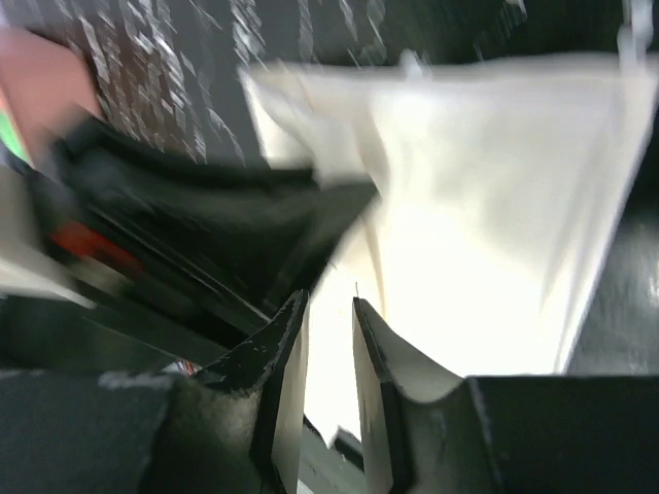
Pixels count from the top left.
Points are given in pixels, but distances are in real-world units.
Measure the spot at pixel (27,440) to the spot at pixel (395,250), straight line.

18.5cm

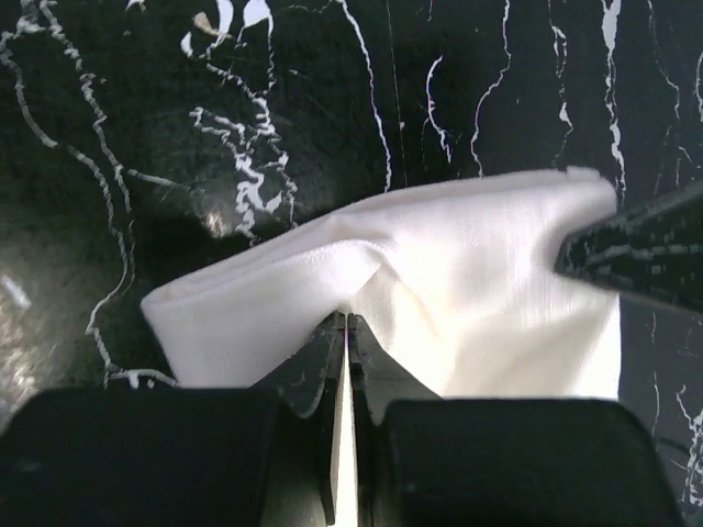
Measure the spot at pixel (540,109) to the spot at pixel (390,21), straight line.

8.4cm

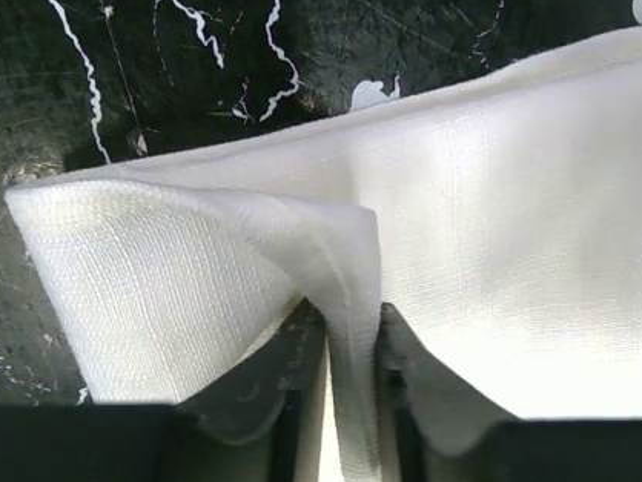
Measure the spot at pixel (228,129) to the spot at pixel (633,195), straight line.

10.5cm

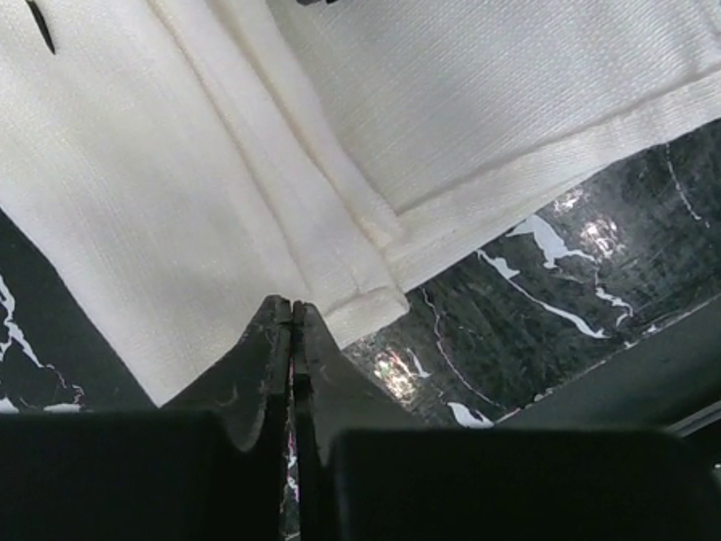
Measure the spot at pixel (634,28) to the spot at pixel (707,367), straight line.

9.4cm

